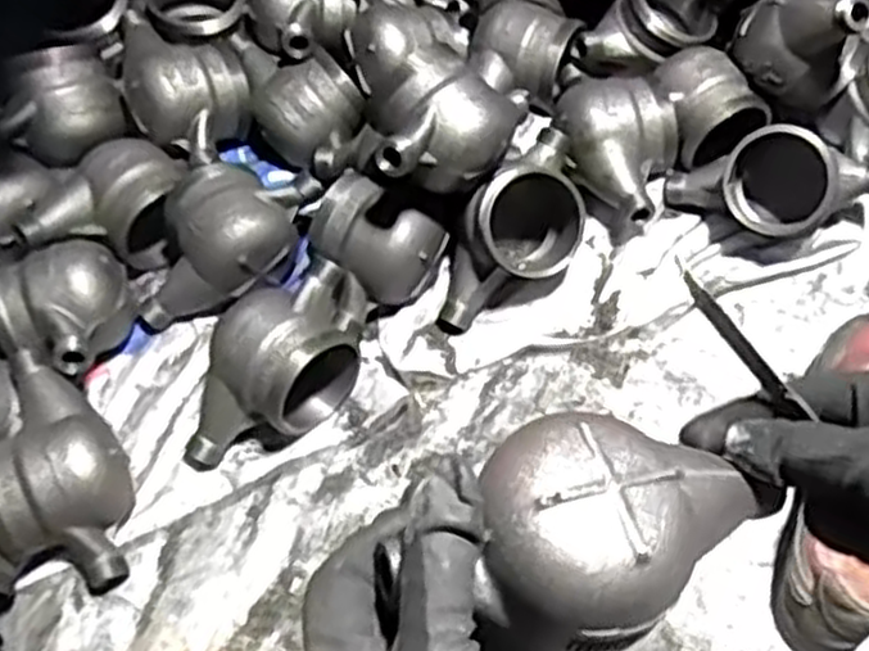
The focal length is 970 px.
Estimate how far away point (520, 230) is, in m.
0.689
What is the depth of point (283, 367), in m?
0.642
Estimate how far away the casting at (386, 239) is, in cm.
71.9
